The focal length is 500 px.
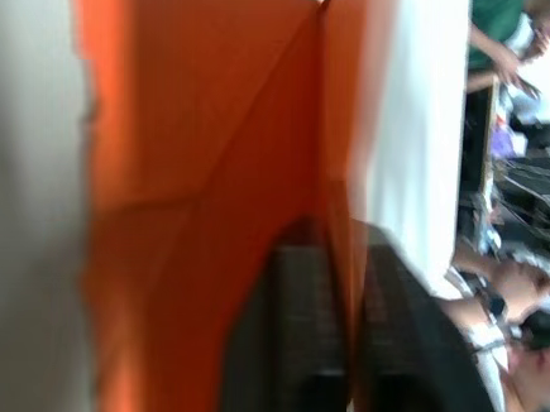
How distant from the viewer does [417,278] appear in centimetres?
7.2

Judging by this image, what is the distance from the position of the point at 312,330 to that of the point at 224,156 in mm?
42

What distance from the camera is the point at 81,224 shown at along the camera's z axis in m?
0.079

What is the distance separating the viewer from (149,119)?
0.080 meters

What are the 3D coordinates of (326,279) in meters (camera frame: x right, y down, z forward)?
(0.007, 0.010, 0.069)

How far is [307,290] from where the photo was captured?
0.222 feet

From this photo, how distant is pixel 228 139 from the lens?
0.094 metres

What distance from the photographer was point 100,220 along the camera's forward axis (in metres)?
0.079

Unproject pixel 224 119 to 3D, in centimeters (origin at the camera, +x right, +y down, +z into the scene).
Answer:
(-0.9, -1.6, 9.4)

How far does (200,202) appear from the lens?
0.090 m

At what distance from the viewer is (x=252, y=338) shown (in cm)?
6.5

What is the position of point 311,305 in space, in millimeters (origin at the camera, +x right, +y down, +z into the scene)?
(5, 13, 66)

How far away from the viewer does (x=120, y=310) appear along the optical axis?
3.12 inches

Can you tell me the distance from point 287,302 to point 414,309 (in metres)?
0.017
